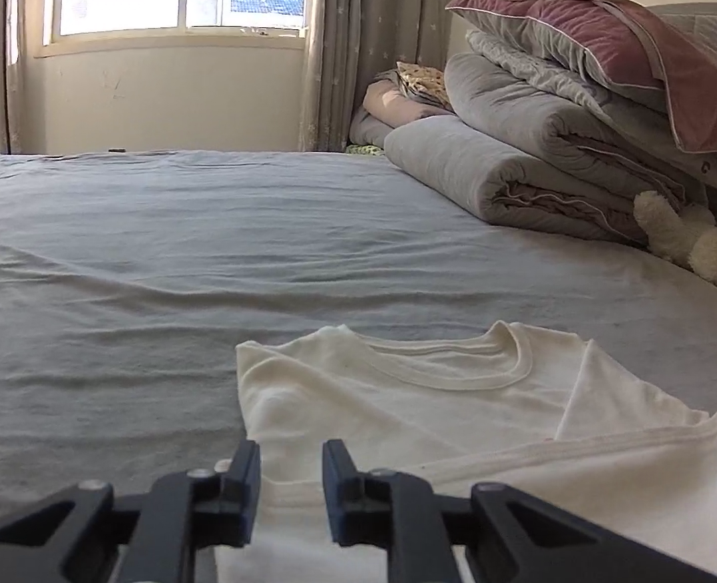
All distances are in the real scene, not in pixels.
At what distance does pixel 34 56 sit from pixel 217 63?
3.097ft

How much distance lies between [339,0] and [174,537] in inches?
99.40

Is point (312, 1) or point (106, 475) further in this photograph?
point (312, 1)

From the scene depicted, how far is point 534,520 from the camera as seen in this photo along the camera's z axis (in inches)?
3.27

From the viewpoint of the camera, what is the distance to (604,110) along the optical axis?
2.360 feet

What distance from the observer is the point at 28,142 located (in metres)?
2.02

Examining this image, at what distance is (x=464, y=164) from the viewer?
87.9 centimetres

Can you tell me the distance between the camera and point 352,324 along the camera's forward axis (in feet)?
1.35

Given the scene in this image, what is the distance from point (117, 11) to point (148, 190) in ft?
6.36

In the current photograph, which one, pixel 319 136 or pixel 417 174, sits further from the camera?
pixel 319 136

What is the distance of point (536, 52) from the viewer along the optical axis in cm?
93.6

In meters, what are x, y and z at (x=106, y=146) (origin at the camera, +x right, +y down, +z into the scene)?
(-1.222, -0.750, 2.172)

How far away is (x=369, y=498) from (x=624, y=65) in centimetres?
77.9

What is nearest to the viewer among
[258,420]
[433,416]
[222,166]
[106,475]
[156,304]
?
[106,475]

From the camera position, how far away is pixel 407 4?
2298 mm

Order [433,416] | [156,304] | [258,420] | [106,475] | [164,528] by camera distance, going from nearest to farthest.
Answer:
1. [164,528]
2. [106,475]
3. [258,420]
4. [433,416]
5. [156,304]

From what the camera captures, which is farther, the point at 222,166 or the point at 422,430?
the point at 222,166

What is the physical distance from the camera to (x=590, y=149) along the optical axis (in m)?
0.79

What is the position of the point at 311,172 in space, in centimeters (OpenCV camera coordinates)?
(-10.3, -27.7, 112.9)

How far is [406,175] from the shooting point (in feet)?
3.99

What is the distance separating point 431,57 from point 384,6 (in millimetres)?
373

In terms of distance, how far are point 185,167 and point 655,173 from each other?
1008 mm

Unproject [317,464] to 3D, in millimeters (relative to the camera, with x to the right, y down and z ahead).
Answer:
(-18, 83, 229)
